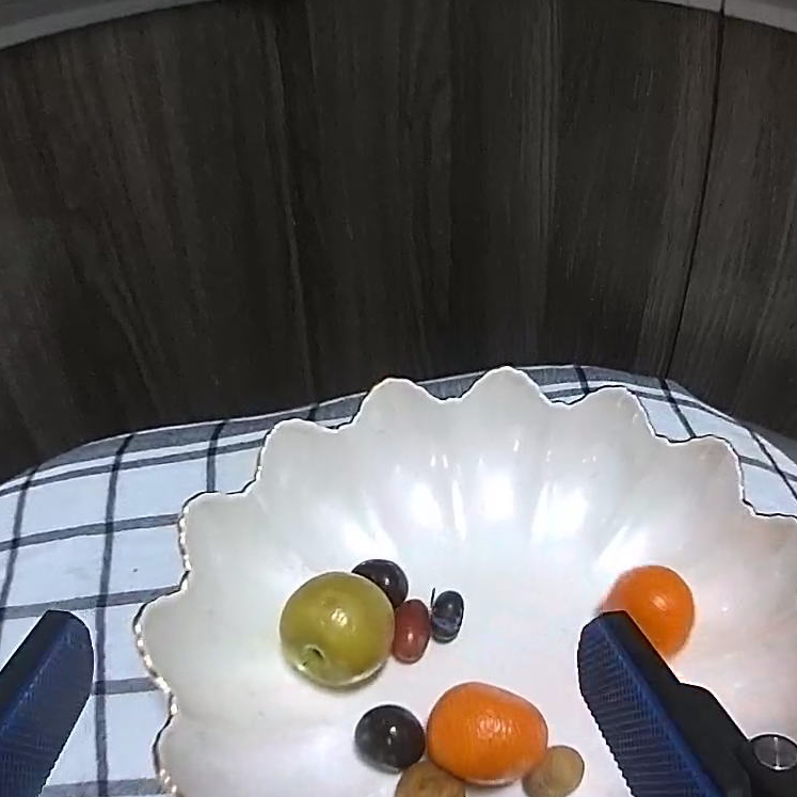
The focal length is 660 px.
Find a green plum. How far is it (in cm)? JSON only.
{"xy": [338, 631], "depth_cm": 25.6}
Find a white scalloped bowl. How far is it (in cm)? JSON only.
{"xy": [504, 481], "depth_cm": 33.8}
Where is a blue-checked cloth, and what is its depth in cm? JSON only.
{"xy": [45, 545], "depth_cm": 35.7}
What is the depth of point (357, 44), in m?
0.48
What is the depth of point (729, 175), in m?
0.37
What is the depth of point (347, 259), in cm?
63.3
